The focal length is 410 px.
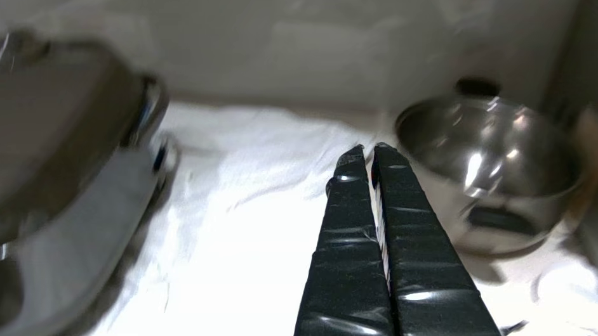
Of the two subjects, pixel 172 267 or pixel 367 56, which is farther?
pixel 367 56

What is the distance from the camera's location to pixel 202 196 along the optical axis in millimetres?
573

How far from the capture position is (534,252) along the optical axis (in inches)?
19.55

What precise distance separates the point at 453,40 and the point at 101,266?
576 mm

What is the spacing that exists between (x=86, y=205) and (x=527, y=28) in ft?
2.092

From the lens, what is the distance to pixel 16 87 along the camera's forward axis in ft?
1.361

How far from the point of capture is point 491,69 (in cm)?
65.4

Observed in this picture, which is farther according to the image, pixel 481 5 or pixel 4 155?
pixel 481 5

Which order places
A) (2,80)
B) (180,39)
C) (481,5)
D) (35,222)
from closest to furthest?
(35,222) → (2,80) → (481,5) → (180,39)

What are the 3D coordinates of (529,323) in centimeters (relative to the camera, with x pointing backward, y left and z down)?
(-41.6, -25.1, 17.0)

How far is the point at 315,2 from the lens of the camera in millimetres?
654

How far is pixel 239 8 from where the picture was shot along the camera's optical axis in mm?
686

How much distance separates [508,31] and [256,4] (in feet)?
1.321

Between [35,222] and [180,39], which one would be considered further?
[180,39]

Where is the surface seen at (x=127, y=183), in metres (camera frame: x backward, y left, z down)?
(-0.461, 0.182, 0.018)

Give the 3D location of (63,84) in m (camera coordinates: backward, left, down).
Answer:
(-0.419, 0.223, -0.080)

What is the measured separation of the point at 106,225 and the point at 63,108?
0.115 metres

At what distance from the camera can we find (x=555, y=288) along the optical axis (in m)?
0.449

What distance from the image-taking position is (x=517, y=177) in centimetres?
56.2

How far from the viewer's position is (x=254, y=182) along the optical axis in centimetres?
59.3

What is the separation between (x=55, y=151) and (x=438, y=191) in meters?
0.372

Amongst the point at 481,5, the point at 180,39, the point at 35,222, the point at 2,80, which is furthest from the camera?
the point at 180,39

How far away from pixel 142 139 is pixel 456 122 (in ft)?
1.428
